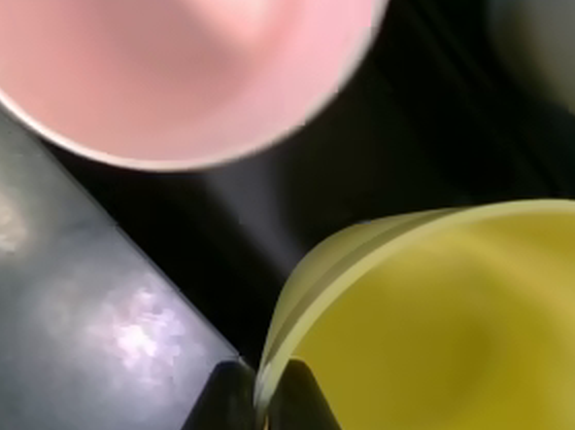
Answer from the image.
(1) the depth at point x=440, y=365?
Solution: 15.7 centimeters
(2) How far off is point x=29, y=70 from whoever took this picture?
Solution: 11.0 centimeters
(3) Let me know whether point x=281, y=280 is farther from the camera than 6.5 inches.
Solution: yes
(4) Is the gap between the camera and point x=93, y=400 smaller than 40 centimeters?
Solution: yes
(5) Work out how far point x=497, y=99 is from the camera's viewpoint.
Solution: 21.1 centimeters
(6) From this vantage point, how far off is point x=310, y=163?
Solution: 20.7 centimeters
